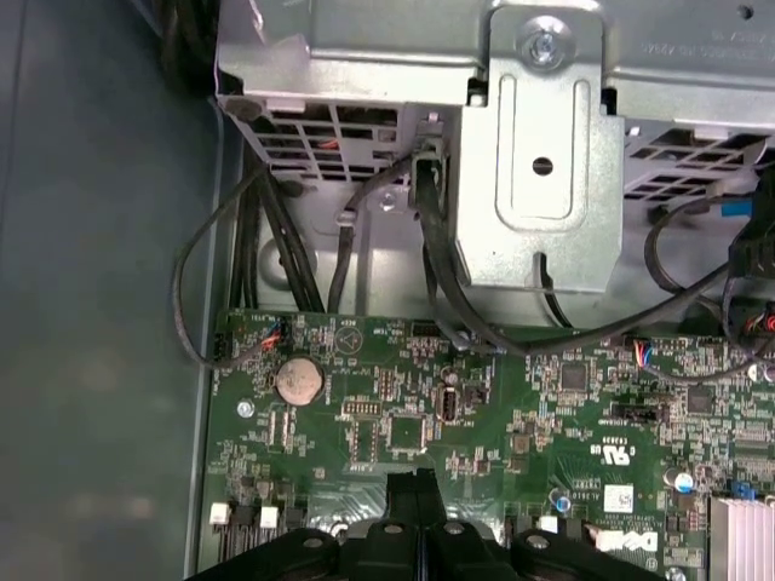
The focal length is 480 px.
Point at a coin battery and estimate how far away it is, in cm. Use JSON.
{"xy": [299, 381], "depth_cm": 20.8}
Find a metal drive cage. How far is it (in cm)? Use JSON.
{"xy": [533, 159], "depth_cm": 13.8}
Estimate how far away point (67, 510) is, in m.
0.123
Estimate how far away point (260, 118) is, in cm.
15.9
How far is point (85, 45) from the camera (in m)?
0.120
